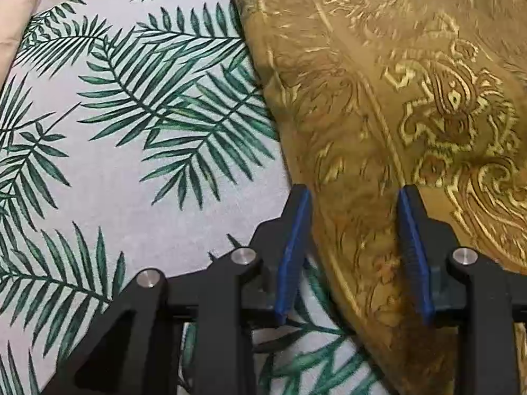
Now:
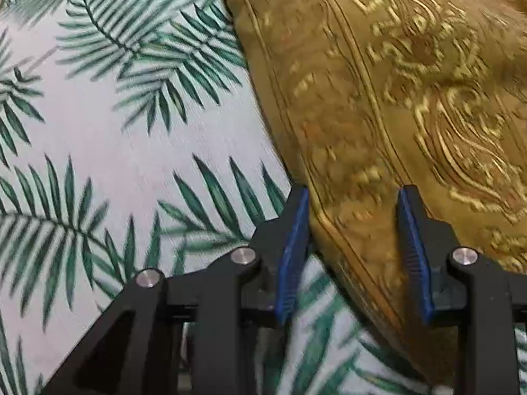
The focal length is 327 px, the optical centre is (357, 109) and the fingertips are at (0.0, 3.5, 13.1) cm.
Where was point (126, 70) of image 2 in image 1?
[153, 137]
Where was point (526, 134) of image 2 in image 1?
out of view
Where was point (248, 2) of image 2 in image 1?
[276, 72]
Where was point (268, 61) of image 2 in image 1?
[297, 136]
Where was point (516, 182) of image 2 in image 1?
out of view
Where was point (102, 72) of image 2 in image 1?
[128, 137]
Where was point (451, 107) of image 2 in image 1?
[480, 187]
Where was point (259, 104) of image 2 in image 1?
[290, 179]
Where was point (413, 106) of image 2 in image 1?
[444, 186]
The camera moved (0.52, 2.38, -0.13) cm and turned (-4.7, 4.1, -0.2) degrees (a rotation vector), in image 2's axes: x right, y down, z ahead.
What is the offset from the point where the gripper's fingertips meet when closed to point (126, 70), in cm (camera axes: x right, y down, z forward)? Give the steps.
In image 1: (153, 137)
Lens distortion: too large to triangulate
Estimated depth ≈ 14.4 cm
Right of the camera ≈ -12.5 cm
Down from the camera ≈ -2.1 cm
Offset = (right, down, depth) − fingertips = (-12.5, -2.1, 14.4) − (0.0, 3.5, 13.1) = (-12.5, -5.6, 1.3) cm
Would closing now pinch that exact spot? no
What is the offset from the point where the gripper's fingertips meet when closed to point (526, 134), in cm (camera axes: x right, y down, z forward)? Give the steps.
In image 1: out of view, so can't triangulate
Estimated depth ≈ 15.8 cm
Right of the camera ≈ 9.0 cm
Down from the camera ≈ 1.3 cm
Offset = (right, down, depth) − fingertips = (9.0, 1.3, 15.8) − (0.0, 3.5, 13.1) = (9.0, -2.2, 2.7) cm
Would closing now pinch that exact spot? no
